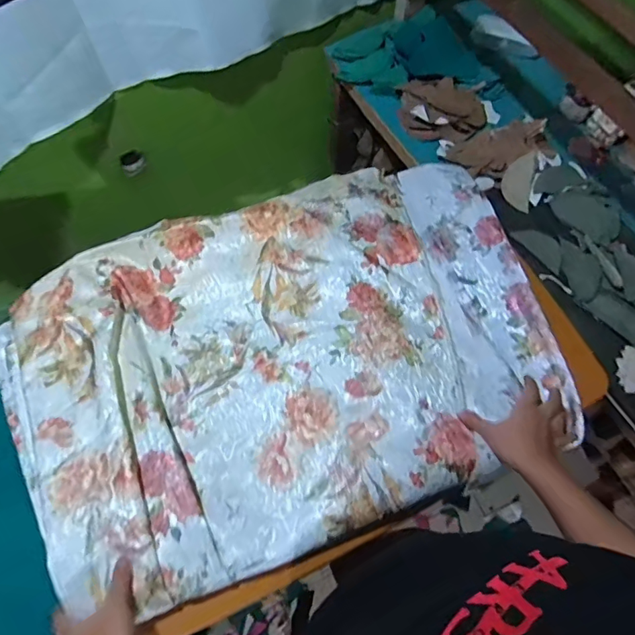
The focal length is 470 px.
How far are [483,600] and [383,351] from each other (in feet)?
1.25

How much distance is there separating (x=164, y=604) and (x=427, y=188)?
70.0 cm

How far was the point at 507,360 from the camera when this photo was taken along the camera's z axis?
2.092ft

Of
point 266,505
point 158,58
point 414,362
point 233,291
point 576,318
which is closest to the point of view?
point 266,505

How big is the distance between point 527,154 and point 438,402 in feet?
1.84

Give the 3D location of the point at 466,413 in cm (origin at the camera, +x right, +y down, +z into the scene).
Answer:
(19.3, 12.5, 60.6)

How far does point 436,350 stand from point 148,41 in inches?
32.49

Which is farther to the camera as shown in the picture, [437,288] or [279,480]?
[437,288]

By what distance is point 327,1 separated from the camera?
1054 mm

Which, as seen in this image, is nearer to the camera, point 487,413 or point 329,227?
point 487,413

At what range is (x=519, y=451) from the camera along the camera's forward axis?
21.06 inches

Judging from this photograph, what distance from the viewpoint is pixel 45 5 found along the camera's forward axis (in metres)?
0.80

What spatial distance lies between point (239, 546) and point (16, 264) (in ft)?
4.31

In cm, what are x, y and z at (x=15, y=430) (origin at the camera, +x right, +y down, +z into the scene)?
(-39.7, 14.9, 61.0)

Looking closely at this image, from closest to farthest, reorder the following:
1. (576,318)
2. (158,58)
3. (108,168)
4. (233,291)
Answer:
(233,291), (576,318), (158,58), (108,168)

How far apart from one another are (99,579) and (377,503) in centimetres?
31.3

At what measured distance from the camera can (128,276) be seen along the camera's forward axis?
678 mm

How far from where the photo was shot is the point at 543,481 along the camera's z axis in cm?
50.8

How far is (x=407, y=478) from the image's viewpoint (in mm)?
547

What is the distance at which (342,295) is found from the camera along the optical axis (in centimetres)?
63.6

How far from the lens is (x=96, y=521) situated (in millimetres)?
521

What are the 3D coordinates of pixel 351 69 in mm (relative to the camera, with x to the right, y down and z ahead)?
(72, -527, 1024)
